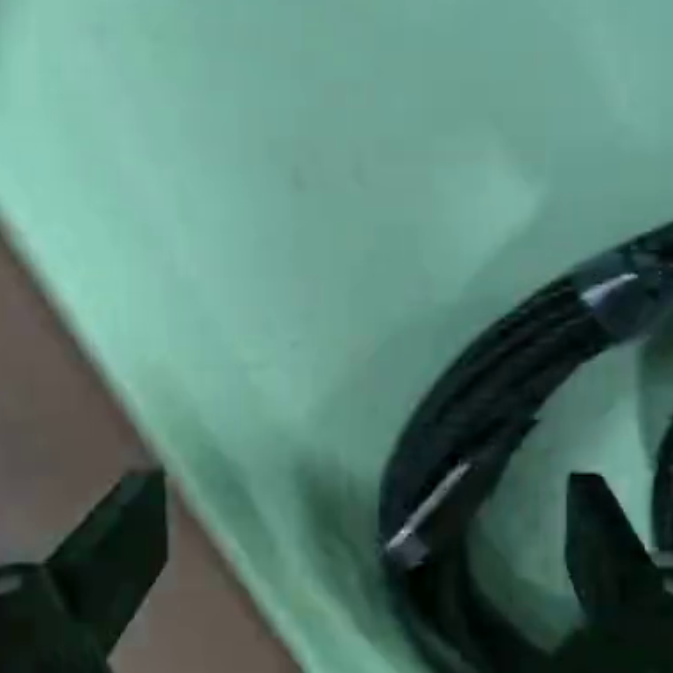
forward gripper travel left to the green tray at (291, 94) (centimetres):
2.0
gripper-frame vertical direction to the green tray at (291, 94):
up
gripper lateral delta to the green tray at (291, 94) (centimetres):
2.0 left
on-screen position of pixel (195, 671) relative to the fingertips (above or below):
below
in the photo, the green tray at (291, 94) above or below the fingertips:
above
